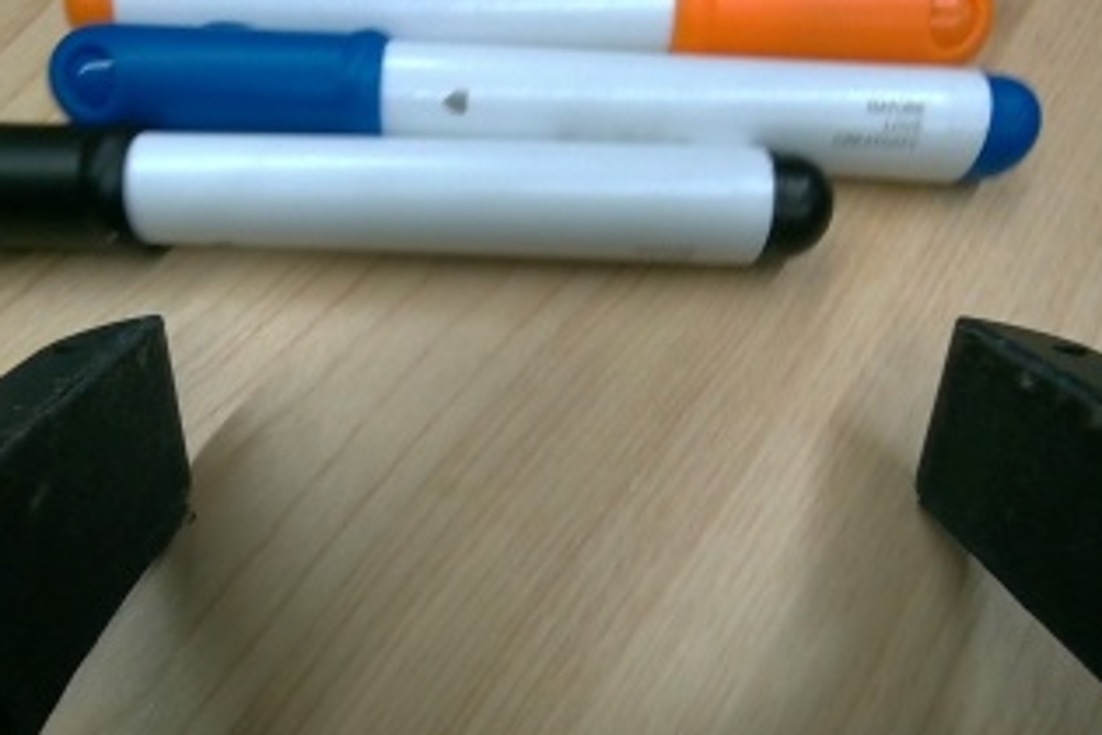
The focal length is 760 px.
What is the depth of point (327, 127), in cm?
10.1
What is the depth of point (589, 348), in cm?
10.4
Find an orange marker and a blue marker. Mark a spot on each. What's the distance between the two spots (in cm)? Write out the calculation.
Orange marker: pixel (704, 8), depth ≈ 10.7 cm
Blue marker: pixel (890, 124), depth ≈ 10.4 cm
Difference in the image plane ≈ 3.0 cm
Depth difference = 10.7 - 10.4 = 0.3 cm
Distance = √(difference in the image plane² + depth difference²) = √(3.0² + 0.3²) = 3.0 cm
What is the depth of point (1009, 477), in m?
0.073
